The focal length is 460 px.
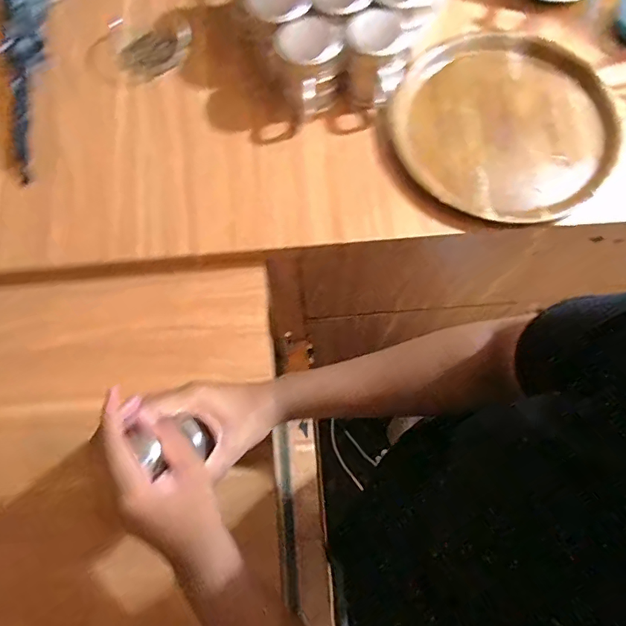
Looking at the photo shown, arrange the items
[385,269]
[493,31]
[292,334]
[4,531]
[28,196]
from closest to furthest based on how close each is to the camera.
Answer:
[4,531], [28,196], [493,31], [385,269], [292,334]

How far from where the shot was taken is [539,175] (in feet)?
2.002

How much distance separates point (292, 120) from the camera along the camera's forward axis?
61.7cm

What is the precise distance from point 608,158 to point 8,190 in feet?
2.535

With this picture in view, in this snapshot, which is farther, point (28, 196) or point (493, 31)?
point (493, 31)

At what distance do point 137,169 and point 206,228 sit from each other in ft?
0.421

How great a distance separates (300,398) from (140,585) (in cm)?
28.0

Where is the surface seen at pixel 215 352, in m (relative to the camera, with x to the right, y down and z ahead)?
(-0.120, 0.049, 0.567)

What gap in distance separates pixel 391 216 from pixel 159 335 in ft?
1.067

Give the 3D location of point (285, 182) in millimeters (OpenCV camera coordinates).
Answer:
(-35, -169, 602)

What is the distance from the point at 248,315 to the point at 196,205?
0.156m

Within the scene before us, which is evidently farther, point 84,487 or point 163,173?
point 163,173

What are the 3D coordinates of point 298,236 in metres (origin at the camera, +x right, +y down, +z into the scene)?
(-0.017, -0.096, 0.577)

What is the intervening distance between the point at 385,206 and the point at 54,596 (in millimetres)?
568

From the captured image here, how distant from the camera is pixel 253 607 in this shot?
378 millimetres

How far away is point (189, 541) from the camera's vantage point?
365 mm

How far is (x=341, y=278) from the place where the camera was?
857 mm

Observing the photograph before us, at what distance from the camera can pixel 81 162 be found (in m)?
0.612

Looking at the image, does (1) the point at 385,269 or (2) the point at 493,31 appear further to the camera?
(1) the point at 385,269

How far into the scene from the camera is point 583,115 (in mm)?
616

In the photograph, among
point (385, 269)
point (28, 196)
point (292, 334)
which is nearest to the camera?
point (28, 196)

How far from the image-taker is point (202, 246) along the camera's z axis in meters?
0.569

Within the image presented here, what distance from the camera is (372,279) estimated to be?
0.838 metres
